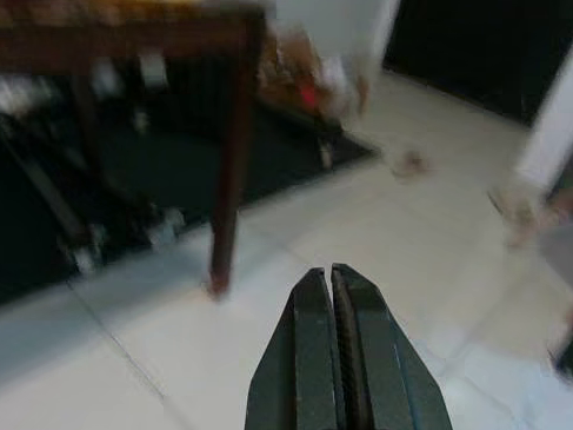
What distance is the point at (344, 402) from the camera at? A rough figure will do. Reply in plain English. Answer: The range from the camera to the point at (344, 402) is 0.07 m.
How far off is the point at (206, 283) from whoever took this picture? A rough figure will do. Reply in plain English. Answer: The point at (206, 283) sits 1.17 m from the camera.
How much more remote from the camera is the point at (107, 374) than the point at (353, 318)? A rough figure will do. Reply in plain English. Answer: From the camera, the point at (107, 374) is more distant than the point at (353, 318) by 0.85 m.
